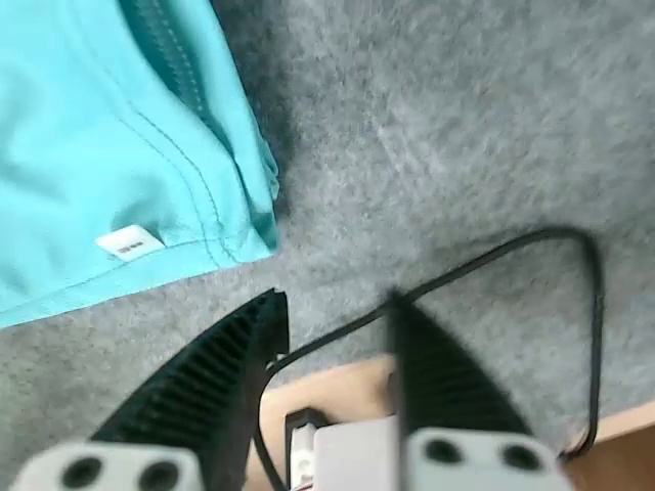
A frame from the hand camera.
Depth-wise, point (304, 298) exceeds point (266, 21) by 4 cm.
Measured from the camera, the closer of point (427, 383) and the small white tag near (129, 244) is point (427, 383).
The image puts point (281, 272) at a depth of 18 cm.
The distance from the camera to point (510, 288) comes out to 18 cm.
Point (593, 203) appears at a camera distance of 16 cm.
